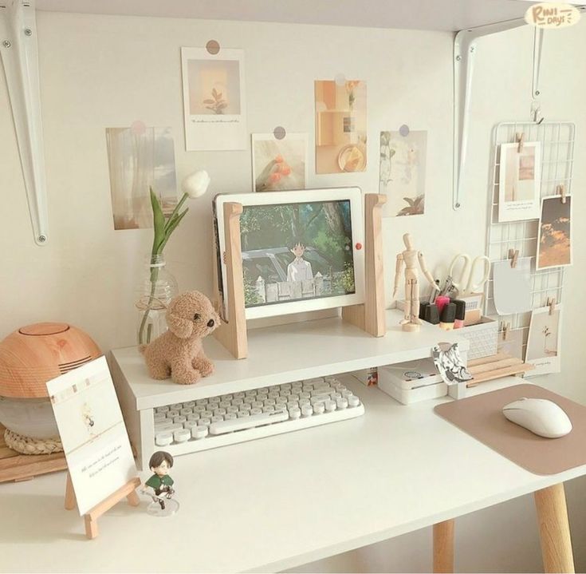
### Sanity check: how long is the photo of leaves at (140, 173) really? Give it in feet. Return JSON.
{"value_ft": 0.5}

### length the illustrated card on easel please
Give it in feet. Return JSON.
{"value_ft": 0.5}

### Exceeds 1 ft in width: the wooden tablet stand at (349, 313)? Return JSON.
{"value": false}

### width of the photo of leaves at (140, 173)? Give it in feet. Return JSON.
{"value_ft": 0.3}

